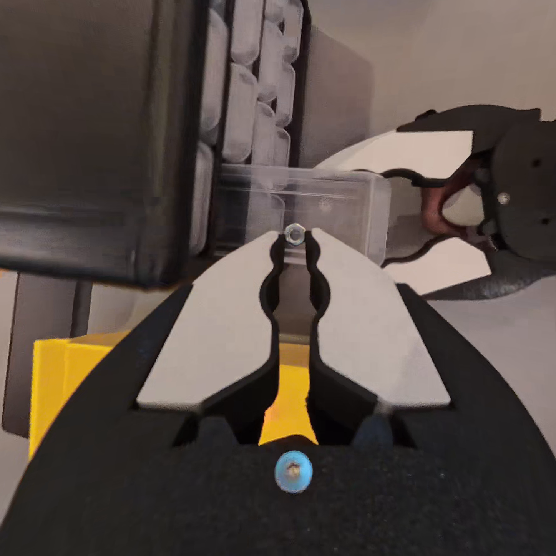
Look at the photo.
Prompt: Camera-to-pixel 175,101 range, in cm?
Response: 12.3 centimetres

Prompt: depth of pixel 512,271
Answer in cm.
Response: 15.9 centimetres

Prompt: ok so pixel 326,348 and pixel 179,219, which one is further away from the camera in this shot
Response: Pixel 179,219

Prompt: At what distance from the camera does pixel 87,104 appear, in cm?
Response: 13.1 centimetres

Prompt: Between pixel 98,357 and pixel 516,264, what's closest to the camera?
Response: Pixel 516,264

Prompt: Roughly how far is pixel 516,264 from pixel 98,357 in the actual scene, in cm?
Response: 38.1 centimetres

